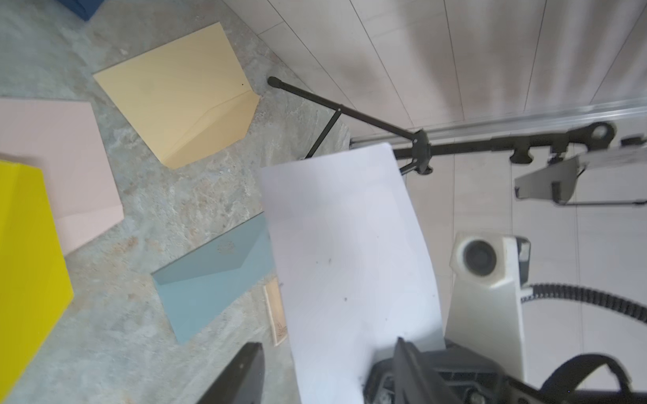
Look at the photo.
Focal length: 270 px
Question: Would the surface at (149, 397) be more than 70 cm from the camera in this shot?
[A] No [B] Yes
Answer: A

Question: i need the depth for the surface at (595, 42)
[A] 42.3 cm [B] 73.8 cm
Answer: A

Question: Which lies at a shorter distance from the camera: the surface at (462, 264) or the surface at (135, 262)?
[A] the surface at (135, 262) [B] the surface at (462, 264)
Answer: B

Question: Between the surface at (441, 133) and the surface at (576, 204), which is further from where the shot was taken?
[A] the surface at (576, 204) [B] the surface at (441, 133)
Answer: B

